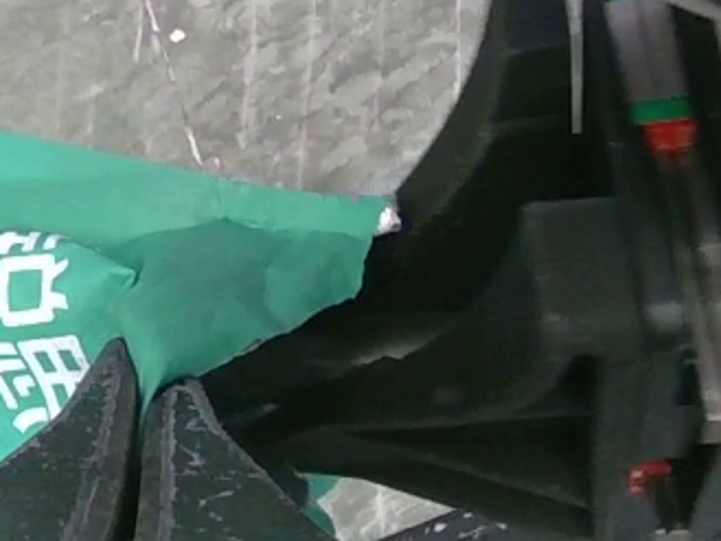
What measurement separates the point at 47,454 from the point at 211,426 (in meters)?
0.019

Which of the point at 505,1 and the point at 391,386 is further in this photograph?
the point at 391,386

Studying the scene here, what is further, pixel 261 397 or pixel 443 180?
pixel 261 397

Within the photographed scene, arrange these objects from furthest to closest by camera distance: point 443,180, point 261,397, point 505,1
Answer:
point 261,397, point 443,180, point 505,1

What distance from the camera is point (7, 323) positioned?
0.498ft

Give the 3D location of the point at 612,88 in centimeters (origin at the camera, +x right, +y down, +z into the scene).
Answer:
(3.4, -2.5, 13.9)

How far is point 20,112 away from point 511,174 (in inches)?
11.91

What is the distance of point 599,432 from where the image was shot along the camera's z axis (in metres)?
0.151

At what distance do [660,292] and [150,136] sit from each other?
0.337 metres

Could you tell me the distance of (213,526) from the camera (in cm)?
7.9

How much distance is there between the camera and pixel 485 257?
187mm

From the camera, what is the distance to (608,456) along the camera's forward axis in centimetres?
15.8

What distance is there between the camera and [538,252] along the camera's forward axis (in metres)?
0.128

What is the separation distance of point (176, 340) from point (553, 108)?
70mm

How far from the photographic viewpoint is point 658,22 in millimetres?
142

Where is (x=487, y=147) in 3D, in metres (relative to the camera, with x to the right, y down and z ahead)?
(0.020, -0.020, 0.163)

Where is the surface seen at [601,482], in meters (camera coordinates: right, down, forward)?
(0.040, 0.036, 0.171)

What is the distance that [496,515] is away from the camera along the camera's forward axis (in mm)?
211

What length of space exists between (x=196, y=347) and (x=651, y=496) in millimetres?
90

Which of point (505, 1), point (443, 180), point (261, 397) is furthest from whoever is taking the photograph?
point (261, 397)

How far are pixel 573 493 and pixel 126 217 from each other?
0.099m

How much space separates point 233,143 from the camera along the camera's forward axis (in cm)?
43.9
